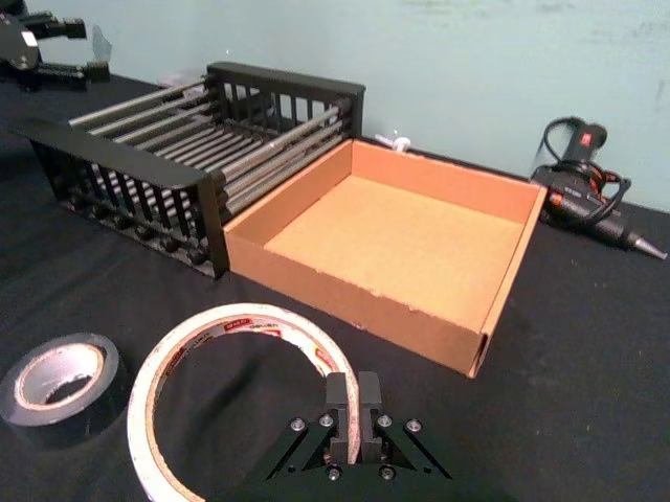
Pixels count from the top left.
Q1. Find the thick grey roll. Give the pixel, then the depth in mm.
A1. (105, 361), 231 millimeters

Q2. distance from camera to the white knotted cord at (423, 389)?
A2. I can't answer that: there isn't a white knotted cord in the photo.

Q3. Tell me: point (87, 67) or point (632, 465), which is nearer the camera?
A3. point (632, 465)

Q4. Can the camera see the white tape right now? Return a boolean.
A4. true

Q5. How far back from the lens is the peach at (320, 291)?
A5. The camera can't see the peach from here.

